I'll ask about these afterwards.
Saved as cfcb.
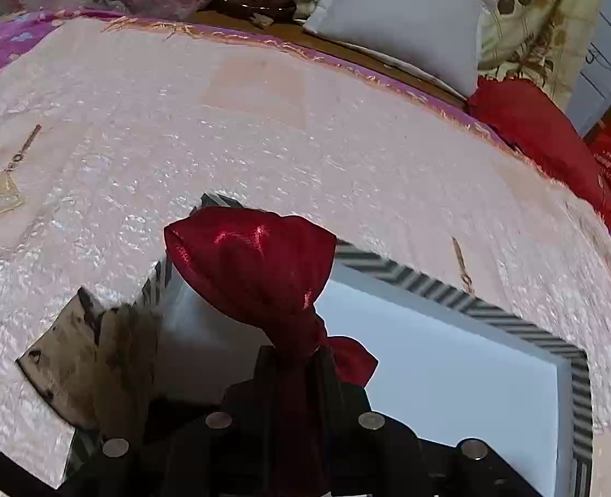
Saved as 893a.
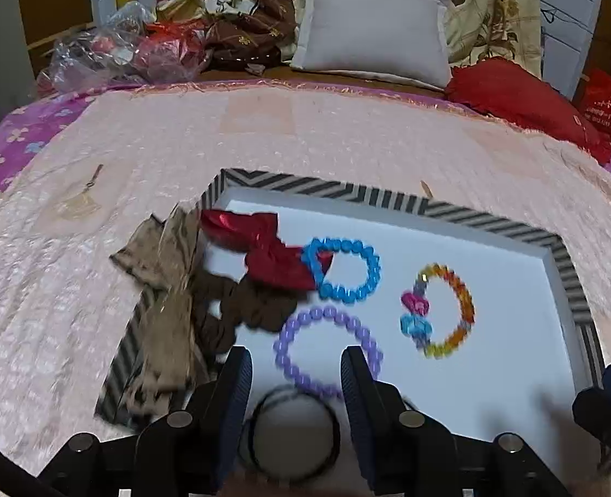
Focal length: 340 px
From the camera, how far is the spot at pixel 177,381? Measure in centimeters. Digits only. 15.1
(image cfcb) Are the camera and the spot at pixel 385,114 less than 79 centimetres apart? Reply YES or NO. YES
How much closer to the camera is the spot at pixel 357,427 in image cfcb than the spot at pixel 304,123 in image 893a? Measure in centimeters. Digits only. 36.6
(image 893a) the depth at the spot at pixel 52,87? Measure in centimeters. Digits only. 53.5
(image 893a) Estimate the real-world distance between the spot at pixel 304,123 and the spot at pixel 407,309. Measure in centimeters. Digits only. 30.5
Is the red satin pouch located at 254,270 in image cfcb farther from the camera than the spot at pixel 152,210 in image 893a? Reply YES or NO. NO
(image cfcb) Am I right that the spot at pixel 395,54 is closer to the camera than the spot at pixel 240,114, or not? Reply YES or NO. NO
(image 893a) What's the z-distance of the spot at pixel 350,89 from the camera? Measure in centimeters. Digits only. 53.3
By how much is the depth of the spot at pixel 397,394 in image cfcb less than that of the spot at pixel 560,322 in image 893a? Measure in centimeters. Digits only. 5.1
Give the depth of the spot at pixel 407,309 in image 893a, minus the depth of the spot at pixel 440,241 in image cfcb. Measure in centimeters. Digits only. -4.0
